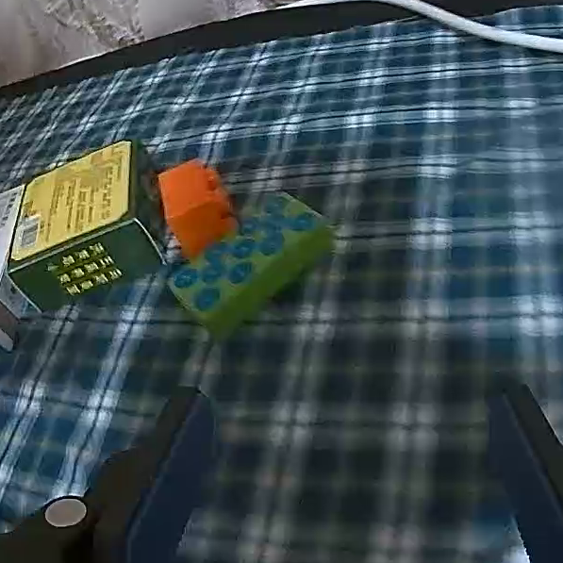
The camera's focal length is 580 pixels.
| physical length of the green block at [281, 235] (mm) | 60 |
